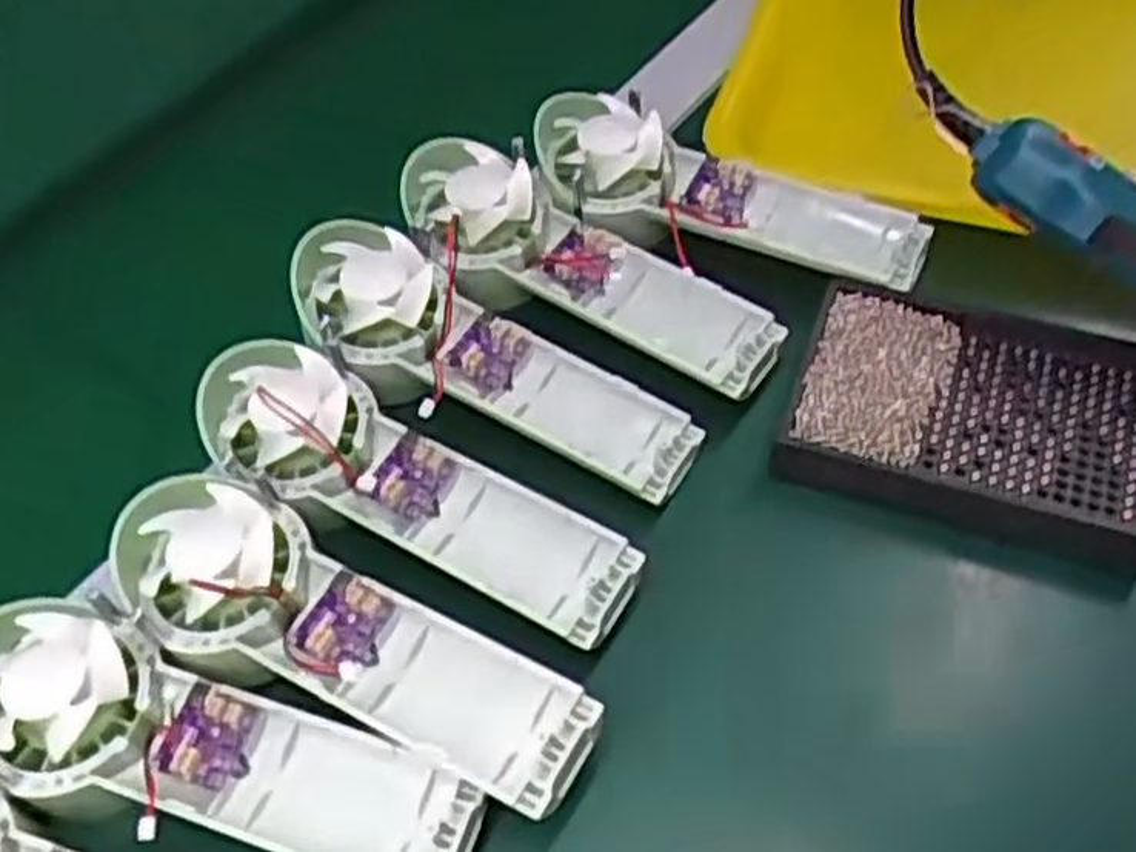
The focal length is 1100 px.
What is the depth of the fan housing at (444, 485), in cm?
40.1
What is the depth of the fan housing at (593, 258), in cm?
46.2
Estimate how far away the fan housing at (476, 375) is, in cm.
44.2
